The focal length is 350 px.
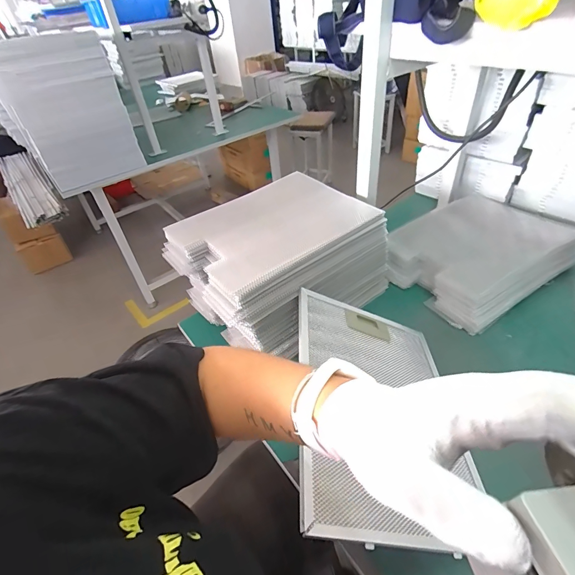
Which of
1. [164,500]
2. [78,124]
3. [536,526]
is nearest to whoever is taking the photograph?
[536,526]

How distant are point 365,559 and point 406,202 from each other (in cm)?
88.0

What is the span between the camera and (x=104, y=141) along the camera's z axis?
133.4 centimetres

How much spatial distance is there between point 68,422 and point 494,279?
666mm

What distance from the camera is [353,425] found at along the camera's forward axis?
22.0 centimetres

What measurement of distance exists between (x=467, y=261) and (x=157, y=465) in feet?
1.997

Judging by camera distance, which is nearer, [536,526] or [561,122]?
[536,526]

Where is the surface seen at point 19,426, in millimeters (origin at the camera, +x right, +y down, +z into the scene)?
(-171, 89, 221)

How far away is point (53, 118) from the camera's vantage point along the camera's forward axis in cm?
121.2

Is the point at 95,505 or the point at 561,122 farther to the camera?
the point at 561,122

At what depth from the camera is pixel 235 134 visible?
65.27 inches

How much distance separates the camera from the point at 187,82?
7.133ft

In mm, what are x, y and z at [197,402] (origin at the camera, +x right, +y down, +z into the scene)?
(-79, 101, 302)

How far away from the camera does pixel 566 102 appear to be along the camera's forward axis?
69.5cm

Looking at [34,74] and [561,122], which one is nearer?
[561,122]

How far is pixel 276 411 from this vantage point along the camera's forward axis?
0.923ft

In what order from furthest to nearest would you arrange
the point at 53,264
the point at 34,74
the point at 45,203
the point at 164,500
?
the point at 53,264, the point at 45,203, the point at 34,74, the point at 164,500

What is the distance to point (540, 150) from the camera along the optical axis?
30.22 inches

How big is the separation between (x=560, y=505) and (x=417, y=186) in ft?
3.243

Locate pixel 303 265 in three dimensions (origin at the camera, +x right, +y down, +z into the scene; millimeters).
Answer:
(27, -36, 562)

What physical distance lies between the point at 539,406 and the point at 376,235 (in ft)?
1.773

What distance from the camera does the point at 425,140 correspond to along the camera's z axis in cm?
95.6

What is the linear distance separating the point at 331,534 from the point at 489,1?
2.063 feet
